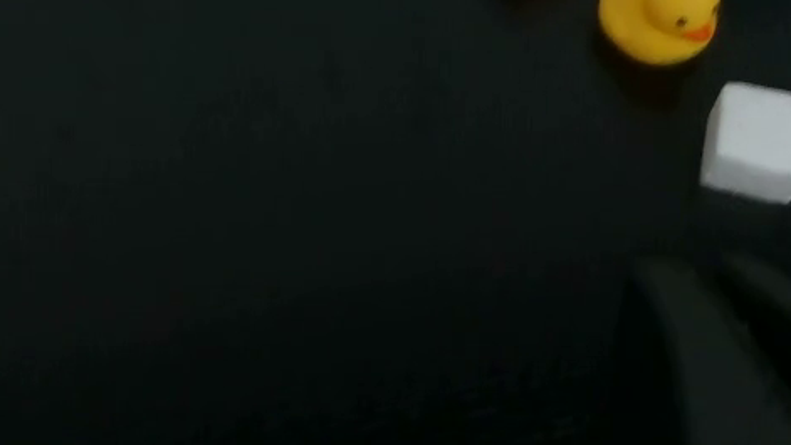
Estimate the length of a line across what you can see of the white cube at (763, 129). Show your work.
Actual size ≈ 4.5 cm
Endpoints: (750, 198), (771, 88)
Size in pixels = √((771 − 750)² + (198 − 88)²) = 112 px
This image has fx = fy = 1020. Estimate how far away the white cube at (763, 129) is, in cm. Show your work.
Distance = focal length × actual size / size in pixels = 1020 × 4.5 / 112 = 41.0 cm
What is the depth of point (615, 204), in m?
0.420
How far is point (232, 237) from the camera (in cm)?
42.6
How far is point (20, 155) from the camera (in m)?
0.456
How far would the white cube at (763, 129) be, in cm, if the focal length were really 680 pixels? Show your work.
Distance = focal length × actual size / size in pixels = 680 × 4.5 / 112 = 27.3 cm
